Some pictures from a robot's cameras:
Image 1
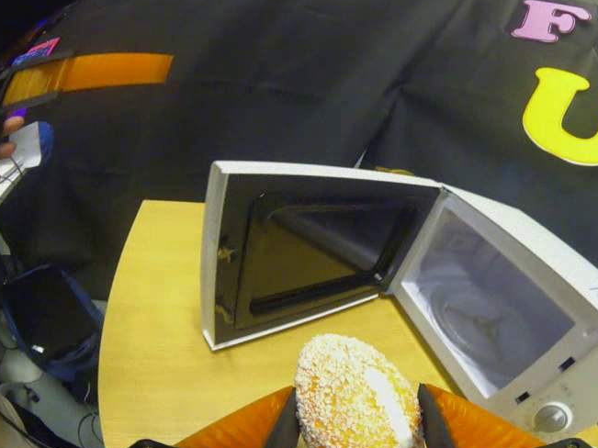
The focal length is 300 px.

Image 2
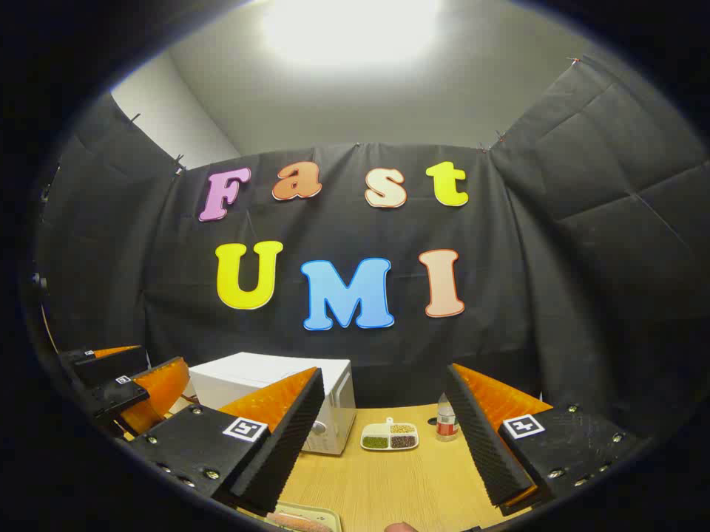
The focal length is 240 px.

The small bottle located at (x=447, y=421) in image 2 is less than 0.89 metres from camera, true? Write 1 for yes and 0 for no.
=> 1
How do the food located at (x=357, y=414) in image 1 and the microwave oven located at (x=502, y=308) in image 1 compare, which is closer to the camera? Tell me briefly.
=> The food, by the look of it.
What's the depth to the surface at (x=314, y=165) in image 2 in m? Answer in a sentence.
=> That's 1.094 metres.
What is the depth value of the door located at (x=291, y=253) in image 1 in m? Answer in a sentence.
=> The camera is 0.309 metres from the door located at (x=291, y=253) in image 1.
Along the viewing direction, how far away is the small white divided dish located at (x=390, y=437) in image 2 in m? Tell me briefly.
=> Around 0.484 metres.
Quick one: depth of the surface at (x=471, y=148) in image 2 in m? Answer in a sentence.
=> I'd say 1.046 metres.
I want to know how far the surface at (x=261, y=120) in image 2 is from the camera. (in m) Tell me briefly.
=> Roughly 2.101 metres.
